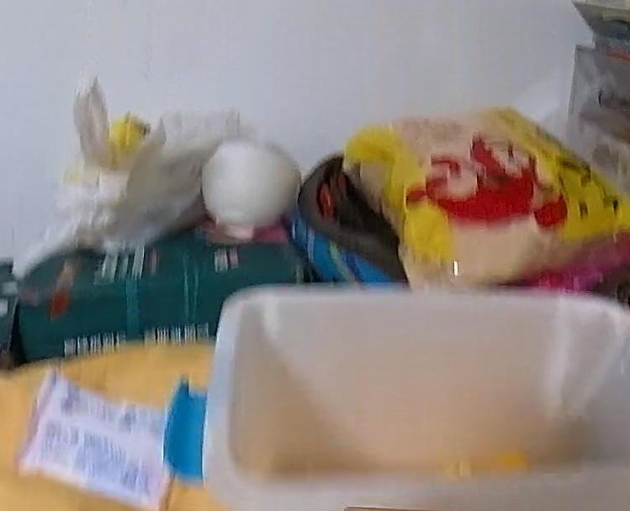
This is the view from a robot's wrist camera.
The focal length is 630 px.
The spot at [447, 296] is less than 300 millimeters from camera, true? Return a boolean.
false
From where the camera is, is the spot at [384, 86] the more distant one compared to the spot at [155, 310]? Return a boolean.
true
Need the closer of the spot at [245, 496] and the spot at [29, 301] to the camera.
spot at [245, 496]
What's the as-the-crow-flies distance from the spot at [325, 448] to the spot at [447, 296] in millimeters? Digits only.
138
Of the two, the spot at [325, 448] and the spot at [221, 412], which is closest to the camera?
spot at [221, 412]
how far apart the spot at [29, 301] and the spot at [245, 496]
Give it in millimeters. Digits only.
351
